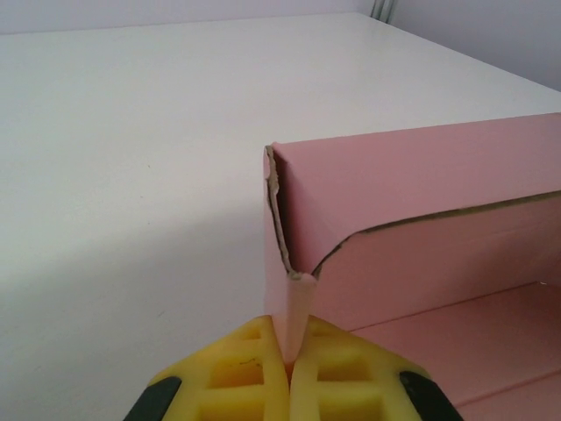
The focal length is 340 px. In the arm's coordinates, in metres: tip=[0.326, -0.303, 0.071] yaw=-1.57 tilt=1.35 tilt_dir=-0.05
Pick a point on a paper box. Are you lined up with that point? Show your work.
Paper box: pixel (429, 274)
Spot straight below the gripper: (253, 417)
Offset right in the picture ≈ 0.065 m
Offset up in the picture ≈ 0.044 m
Picture right, in the arm's axes = (cos(yaw), sin(yaw)) = (cos(-1.57), sin(-1.57)) = (0.001, -1.000)
Picture up, in the arm's axes = (-sin(yaw), cos(yaw)) = (1.000, 0.001)
Move = offset right · picture right + offset up · picture up = 0.065 · (0.001, -1.000) + 0.044 · (1.000, 0.001) = (0.044, -0.065) m
Target = tip + move = (0.326, -0.303) + (0.044, -0.065) = (0.370, -0.368) m
Length of the move = √(0.044² + (-0.065)²) = 0.078 m
Lined up (within 0.02 m)? 0.078 ≥ 0.02, so no
